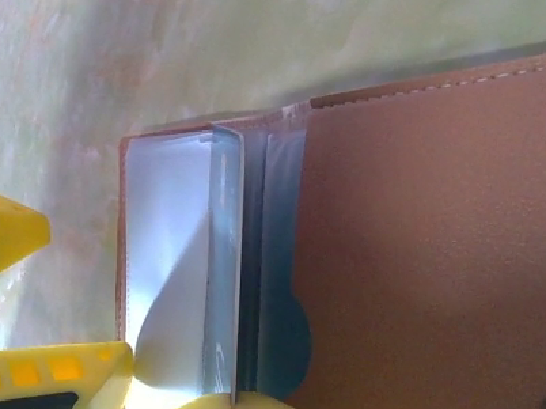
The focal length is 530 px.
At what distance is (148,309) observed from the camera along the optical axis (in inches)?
6.30

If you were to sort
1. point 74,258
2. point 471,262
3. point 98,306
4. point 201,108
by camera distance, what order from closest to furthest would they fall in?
point 471,262, point 201,108, point 98,306, point 74,258

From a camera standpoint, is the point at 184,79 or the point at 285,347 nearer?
the point at 285,347

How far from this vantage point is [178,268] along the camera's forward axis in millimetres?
147

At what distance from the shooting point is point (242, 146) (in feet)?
0.41

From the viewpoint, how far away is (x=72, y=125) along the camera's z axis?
264 mm

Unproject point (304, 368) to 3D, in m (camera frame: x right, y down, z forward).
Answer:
(0.007, 0.035, 0.112)

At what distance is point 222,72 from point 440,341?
0.10 metres

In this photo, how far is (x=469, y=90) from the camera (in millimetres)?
90

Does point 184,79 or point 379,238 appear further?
point 184,79

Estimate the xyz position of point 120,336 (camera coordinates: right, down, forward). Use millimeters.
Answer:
(-56, 48, 189)

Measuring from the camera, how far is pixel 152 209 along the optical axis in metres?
0.16

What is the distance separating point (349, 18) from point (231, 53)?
0.152 feet

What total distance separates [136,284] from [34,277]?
15.9 centimetres

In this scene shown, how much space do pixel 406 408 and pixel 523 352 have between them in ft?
0.08

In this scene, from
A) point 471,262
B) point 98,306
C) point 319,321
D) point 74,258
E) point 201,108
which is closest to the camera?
point 471,262

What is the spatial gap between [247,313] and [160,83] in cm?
10.3

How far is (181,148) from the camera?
14.9cm

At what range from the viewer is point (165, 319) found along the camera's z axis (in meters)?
0.15

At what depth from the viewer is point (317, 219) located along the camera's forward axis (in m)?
0.11

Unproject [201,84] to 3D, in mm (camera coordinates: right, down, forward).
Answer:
(-23, -38, 169)

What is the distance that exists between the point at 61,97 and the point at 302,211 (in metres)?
0.22

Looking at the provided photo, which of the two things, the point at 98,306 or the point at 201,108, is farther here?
the point at 98,306
